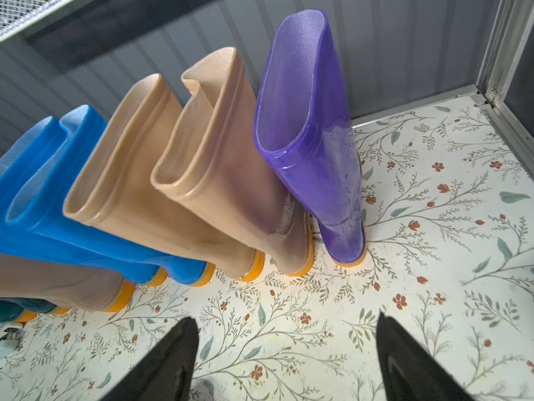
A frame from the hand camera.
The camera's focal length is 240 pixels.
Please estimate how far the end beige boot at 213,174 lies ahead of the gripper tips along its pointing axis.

3.7 in

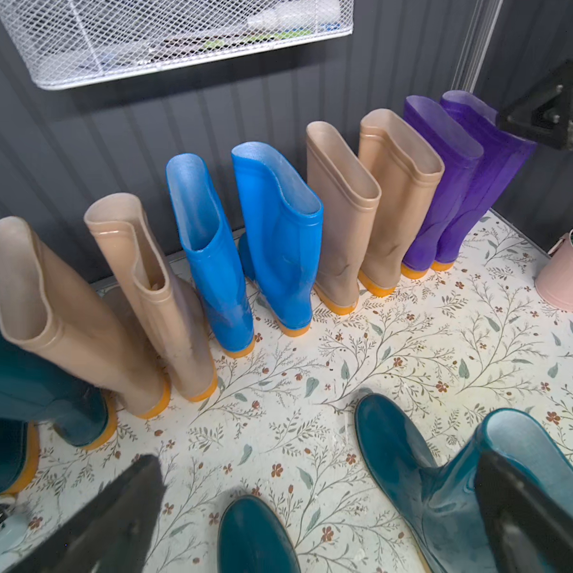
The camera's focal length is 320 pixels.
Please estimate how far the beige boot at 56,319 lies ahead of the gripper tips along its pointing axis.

6.8 in

